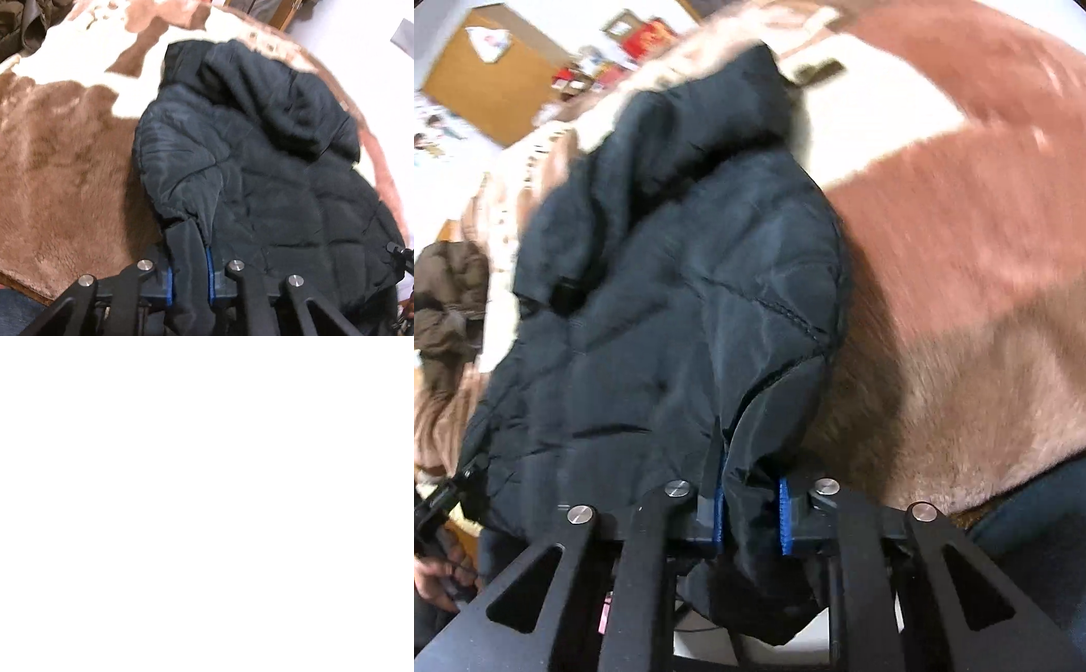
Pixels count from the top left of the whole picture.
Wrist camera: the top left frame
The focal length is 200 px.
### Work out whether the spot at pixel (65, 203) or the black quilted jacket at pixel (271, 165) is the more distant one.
black quilted jacket at pixel (271, 165)

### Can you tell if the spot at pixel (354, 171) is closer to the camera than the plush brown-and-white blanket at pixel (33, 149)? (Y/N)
N

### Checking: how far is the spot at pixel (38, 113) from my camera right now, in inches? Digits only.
7.3

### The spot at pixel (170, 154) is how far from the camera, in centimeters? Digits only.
15.2

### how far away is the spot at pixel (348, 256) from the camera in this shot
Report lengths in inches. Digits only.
8.4

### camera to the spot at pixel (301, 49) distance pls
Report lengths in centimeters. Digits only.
97.1

